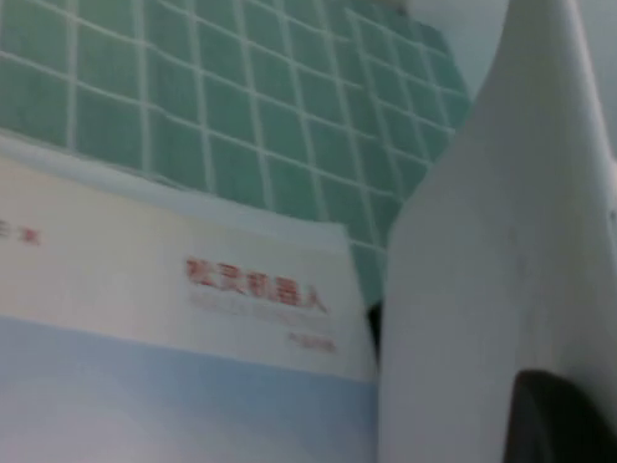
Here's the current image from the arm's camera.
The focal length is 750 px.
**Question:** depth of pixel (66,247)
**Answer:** 27.7 cm

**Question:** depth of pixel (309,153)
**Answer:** 43.7 cm

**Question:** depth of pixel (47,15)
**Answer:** 36.3 cm

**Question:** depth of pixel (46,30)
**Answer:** 35.7 cm

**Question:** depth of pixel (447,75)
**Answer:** 62.0 cm

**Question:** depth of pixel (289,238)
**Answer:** 36.1 cm

